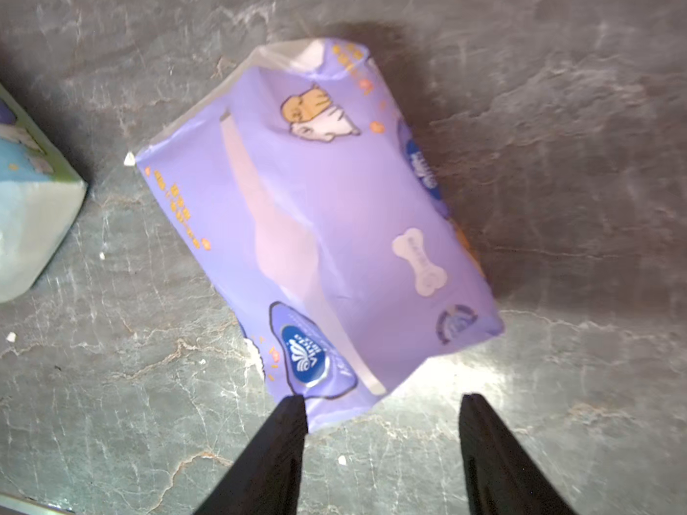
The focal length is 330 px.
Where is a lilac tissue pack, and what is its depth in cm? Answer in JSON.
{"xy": [290, 178], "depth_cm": 11.7}
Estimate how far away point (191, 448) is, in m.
0.210
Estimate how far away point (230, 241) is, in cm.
12.5
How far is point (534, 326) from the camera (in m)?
0.165
